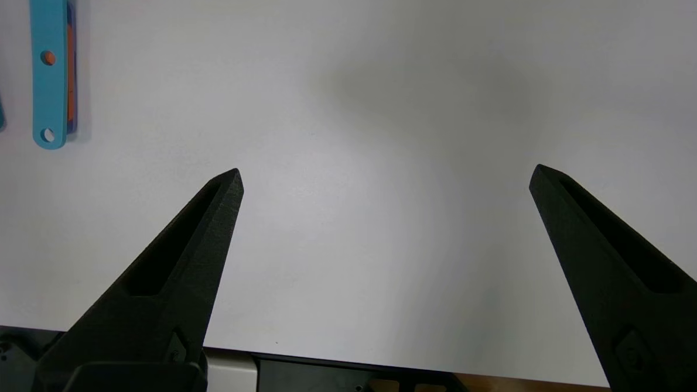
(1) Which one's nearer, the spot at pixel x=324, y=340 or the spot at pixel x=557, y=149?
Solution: The spot at pixel x=557, y=149.
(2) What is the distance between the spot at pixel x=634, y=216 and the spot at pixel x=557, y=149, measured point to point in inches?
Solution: About 3.2 inches.
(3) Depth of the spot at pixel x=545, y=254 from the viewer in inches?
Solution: About 11.2 inches.
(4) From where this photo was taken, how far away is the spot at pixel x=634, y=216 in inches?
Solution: About 10.8 inches.
